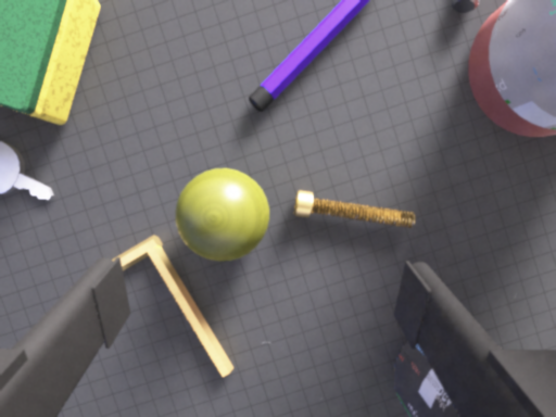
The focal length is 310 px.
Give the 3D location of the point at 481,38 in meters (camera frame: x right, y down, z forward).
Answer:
(0.095, -0.079, 0.142)

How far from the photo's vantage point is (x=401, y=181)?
15.2cm

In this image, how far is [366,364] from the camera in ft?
0.508

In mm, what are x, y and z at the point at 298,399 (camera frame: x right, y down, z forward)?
(10, 97, 156)

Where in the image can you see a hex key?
(180,297)

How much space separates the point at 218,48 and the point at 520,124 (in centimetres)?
14.7

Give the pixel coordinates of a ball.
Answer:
[222, 214]

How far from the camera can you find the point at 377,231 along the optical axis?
153 mm

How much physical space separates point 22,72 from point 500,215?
0.225m

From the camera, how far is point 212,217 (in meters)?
0.113

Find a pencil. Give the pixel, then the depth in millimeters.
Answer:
(305, 52), 141 millimeters

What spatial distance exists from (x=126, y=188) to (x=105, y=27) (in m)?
0.079

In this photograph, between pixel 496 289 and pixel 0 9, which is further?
pixel 496 289

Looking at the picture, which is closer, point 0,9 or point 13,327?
point 0,9

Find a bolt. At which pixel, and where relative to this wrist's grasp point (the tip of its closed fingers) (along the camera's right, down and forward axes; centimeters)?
(351,211), offset (3.9, -2.5, 4.0)

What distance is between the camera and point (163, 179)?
15.2 cm

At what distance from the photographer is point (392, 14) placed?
0.149 metres

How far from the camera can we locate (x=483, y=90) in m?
0.143

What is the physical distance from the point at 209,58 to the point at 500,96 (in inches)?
5.34

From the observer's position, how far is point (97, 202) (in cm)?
15.3
